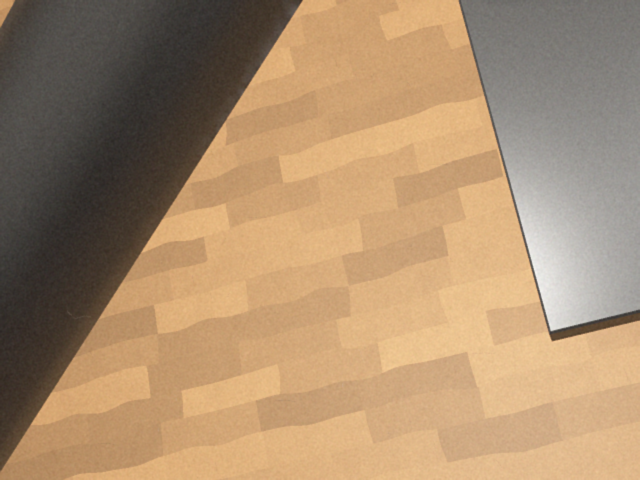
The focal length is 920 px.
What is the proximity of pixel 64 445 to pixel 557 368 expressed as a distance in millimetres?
817

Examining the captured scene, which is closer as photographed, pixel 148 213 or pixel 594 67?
pixel 148 213

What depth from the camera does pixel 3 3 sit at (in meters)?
1.899

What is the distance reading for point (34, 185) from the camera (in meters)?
0.164

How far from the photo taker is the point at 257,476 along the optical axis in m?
1.420

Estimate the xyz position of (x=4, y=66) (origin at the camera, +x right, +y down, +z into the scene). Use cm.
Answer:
(-5.6, -3.1, 16.3)

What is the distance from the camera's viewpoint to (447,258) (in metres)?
1.433

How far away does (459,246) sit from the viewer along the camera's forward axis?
4.702 feet

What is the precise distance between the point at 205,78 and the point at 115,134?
19 mm

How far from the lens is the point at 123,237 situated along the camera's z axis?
0.577ft

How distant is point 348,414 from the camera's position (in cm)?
140.6

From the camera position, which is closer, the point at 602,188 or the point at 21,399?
the point at 21,399

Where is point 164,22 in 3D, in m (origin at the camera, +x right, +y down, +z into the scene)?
(-0.026, -0.037, 0.155)

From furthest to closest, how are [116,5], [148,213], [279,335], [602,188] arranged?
[279,335] → [602,188] → [148,213] → [116,5]

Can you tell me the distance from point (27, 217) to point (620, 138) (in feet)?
1.960

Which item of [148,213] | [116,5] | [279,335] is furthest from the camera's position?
[279,335]

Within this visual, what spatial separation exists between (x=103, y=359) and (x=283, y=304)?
0.334 metres

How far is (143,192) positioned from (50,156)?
18mm

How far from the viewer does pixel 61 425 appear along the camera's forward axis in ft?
5.099

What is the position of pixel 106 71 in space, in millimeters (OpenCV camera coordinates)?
(-36, -29, 157)

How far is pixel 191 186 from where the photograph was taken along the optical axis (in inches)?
63.78

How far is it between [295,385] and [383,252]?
25.3 cm
